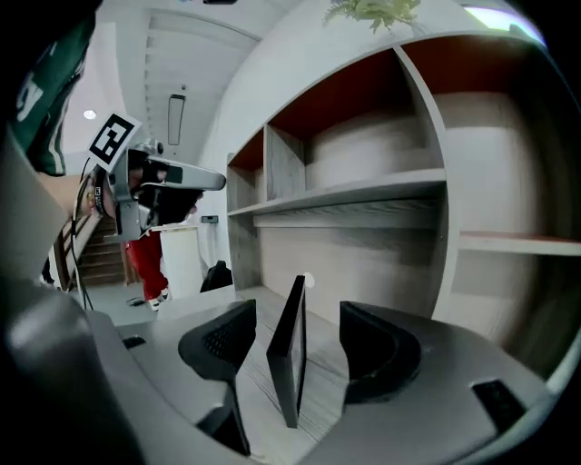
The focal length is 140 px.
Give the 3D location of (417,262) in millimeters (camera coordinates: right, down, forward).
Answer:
(237, 57, 204)

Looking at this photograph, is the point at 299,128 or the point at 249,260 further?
the point at 249,260

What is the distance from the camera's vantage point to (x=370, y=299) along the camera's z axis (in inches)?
10.76

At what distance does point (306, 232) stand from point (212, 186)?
11.97 inches

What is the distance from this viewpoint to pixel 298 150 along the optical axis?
1.260 ft

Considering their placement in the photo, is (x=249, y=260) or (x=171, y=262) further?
(x=171, y=262)

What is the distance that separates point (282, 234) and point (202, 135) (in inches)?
132.35

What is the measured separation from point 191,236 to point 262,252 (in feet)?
2.84

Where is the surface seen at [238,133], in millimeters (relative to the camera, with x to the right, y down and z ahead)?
(-392, -732, 837)

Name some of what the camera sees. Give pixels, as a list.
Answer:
- shelf divider (434,181)

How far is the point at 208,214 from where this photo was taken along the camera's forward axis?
1.71m

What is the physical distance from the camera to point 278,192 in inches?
13.53

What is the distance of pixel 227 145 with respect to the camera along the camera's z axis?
1.02 metres

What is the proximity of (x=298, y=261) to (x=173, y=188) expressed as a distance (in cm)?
39.2

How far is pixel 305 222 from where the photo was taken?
400 mm

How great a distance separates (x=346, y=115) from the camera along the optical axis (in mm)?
266

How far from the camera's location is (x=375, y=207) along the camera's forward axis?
24.5 centimetres
